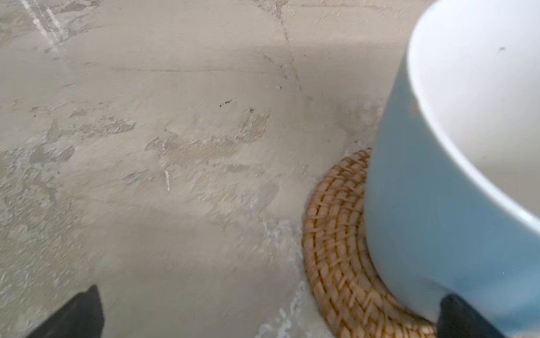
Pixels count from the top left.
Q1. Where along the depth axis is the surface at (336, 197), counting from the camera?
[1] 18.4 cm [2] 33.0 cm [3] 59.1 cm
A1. 1

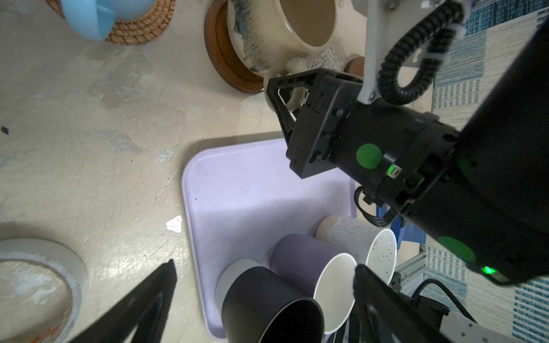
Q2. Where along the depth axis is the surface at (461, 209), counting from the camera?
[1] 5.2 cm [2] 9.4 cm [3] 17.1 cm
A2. 2

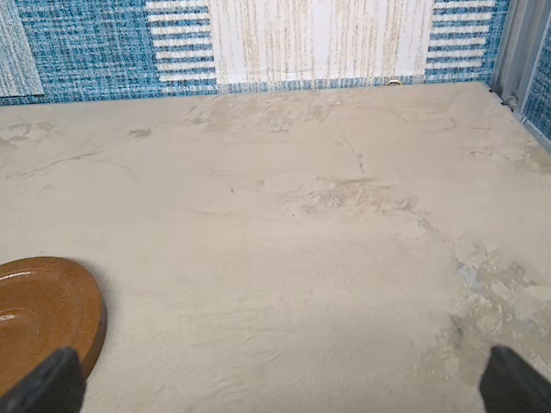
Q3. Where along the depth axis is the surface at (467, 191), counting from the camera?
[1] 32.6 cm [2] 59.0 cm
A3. 1

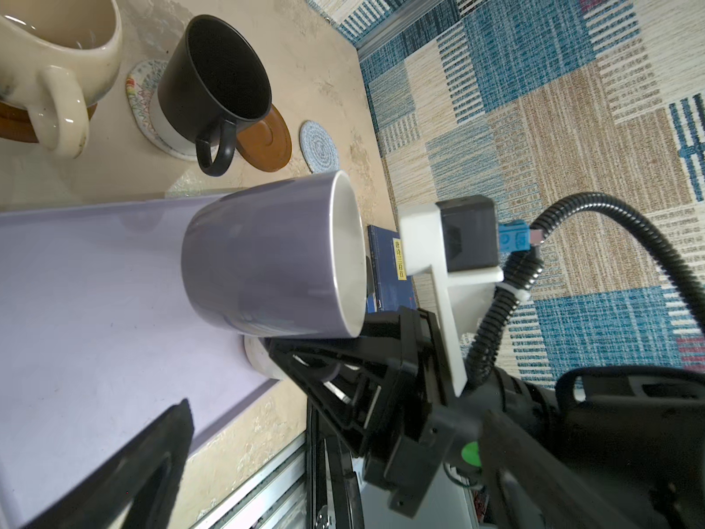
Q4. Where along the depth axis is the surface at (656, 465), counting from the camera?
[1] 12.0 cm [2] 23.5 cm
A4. 1

